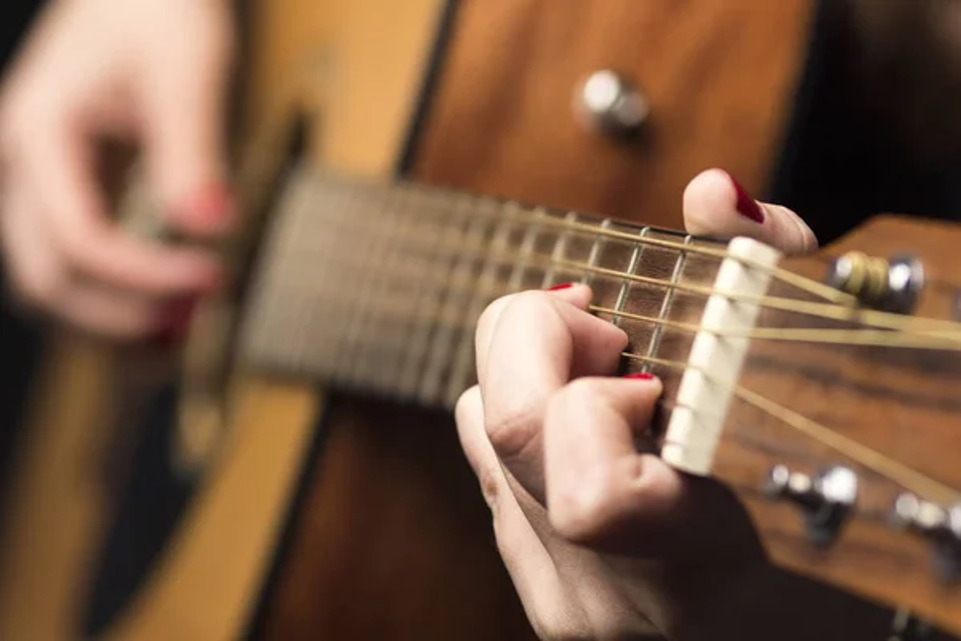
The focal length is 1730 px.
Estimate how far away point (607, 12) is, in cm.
42.0
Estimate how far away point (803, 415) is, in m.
0.257
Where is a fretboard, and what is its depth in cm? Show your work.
Location: (442, 279)
Edges: (253, 289), (715, 276)
Apparent span = sqrt((715 - 253)^2 + (289 - 276)^2) = 462 px
Actual span ≈ 11.6 cm
Distance from the camera = focal length * actual span / apparent span = 1730 * 11.6 / 462 = 43.4 cm
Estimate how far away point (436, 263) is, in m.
0.425
